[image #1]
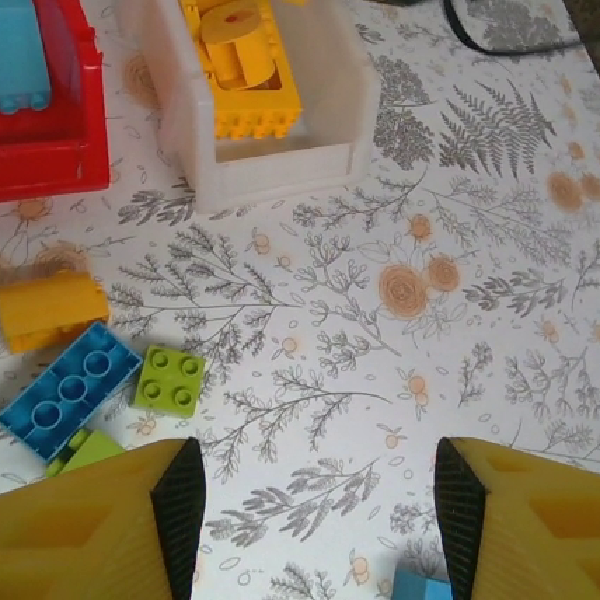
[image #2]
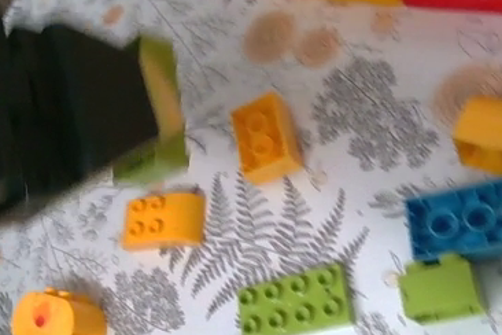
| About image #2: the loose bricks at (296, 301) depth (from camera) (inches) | 11 |
